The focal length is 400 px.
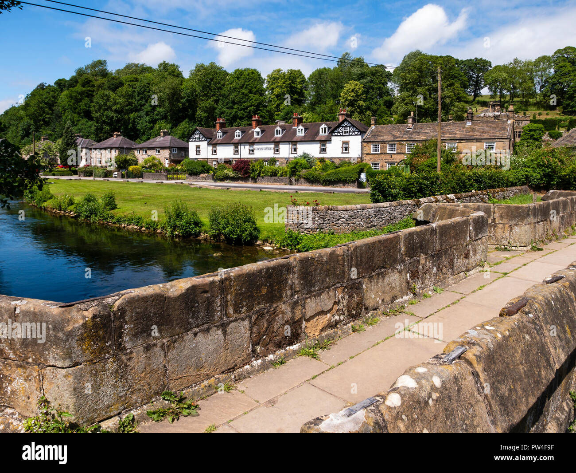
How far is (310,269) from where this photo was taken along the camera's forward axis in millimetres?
4938

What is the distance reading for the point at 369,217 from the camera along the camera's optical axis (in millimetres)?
19672

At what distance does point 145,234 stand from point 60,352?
72.4ft

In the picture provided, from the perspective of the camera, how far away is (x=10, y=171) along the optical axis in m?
9.74

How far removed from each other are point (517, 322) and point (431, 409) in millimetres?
1298

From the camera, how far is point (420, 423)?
2160mm

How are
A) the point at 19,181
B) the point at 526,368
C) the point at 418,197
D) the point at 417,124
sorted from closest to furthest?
the point at 526,368, the point at 19,181, the point at 418,197, the point at 417,124

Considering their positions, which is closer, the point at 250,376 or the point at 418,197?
the point at 250,376

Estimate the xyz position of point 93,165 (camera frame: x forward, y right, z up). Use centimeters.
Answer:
(7025, -3371, 1226)

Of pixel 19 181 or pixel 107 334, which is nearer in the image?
pixel 107 334

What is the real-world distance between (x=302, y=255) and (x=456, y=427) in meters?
2.87

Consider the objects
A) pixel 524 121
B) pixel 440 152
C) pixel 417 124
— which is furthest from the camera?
pixel 524 121

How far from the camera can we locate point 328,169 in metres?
48.6

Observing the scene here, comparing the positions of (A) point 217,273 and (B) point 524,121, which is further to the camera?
(B) point 524,121

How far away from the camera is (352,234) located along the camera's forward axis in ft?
63.1

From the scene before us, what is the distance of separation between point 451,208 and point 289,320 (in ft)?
21.9

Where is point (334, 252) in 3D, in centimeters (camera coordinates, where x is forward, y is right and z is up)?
(525, 60, -20)

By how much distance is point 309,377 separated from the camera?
429 centimetres

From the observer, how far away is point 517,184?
2281cm

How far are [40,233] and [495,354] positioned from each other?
2627 cm

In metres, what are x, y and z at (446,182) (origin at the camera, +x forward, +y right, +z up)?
(20.98, 8.21, 2.79)

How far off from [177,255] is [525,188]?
1867cm

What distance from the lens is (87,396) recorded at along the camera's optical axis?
3.20 metres
